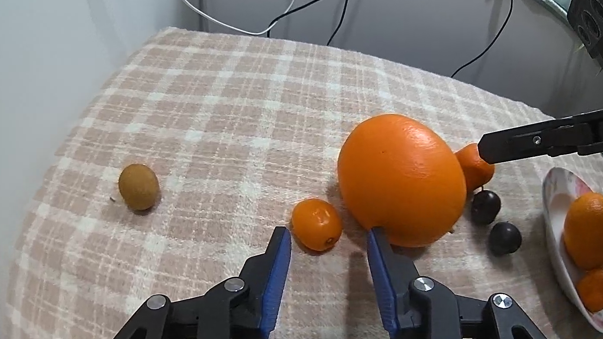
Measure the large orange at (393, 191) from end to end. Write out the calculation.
True size ≈ 5.7 cm
Opposite edges: (371, 227), (432, 131)
Size in pixels = √((432 − 371)² + (227 − 131)²) = 114 px
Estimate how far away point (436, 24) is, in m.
0.396
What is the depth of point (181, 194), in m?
0.137
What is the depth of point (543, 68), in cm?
43.2
